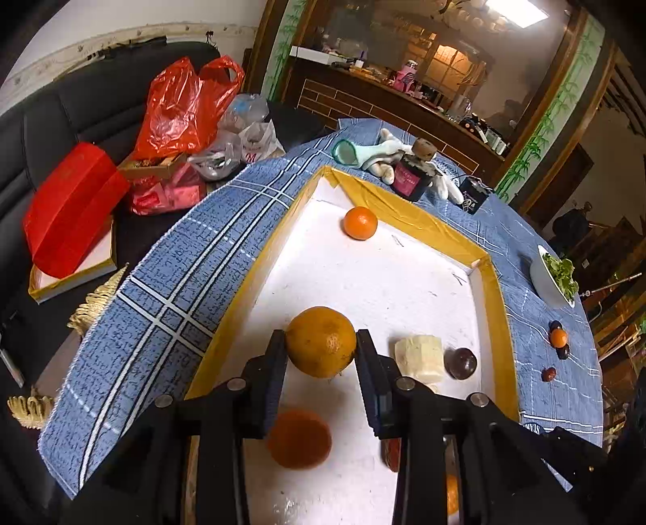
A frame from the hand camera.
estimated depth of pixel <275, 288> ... 0.18 m
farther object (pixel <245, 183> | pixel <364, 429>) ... Pixel <245, 183>
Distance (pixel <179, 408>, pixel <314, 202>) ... 0.23 m
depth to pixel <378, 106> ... 0.95 m
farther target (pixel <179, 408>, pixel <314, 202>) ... Pixel <314, 202>
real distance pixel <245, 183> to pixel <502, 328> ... 0.30 m
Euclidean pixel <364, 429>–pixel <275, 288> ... 0.12 m
